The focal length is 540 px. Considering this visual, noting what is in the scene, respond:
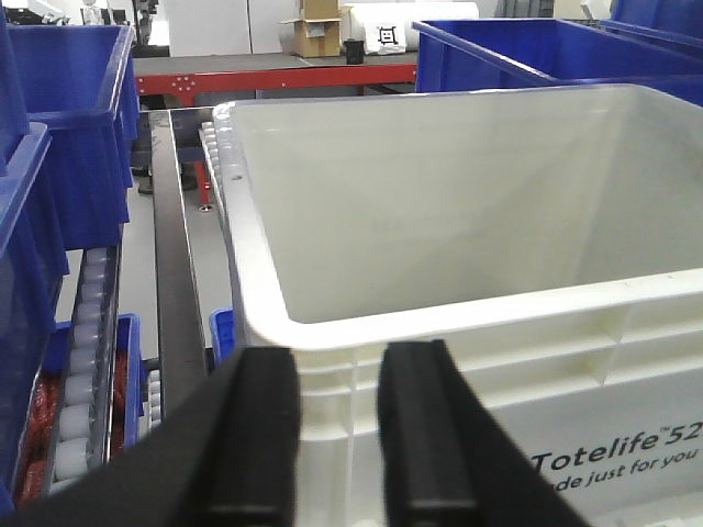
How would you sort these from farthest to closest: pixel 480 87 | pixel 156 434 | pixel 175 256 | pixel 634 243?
pixel 480 87 > pixel 175 256 > pixel 634 243 > pixel 156 434

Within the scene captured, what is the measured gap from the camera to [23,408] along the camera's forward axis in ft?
1.363

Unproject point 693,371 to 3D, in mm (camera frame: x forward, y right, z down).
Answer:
(269, 179, 65)

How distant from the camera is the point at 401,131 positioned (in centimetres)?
45.6

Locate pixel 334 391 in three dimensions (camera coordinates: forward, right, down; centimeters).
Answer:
(21.3, -0.1, 5.9)

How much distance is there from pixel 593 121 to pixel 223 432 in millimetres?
506

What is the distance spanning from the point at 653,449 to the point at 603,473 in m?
0.031

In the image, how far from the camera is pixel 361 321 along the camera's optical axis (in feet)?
0.687

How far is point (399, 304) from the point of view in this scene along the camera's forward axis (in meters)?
0.538

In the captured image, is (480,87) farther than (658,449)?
Yes

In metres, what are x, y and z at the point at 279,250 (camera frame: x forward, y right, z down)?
(0.482, -0.053, 0.008)

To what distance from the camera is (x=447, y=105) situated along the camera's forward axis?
0.459 m

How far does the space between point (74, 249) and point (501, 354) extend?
56.4cm

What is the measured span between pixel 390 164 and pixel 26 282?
13.03 inches

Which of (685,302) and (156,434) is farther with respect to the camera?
(685,302)

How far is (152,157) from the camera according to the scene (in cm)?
86.8

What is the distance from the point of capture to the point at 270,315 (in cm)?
20.5

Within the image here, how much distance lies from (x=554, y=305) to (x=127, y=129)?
0.819 metres

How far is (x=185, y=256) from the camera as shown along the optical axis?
22.94 inches

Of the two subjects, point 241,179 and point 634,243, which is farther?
point 634,243

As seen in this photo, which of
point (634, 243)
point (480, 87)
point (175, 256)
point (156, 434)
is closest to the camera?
point (156, 434)

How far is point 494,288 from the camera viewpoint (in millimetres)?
568

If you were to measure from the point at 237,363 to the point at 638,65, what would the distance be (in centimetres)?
94.9
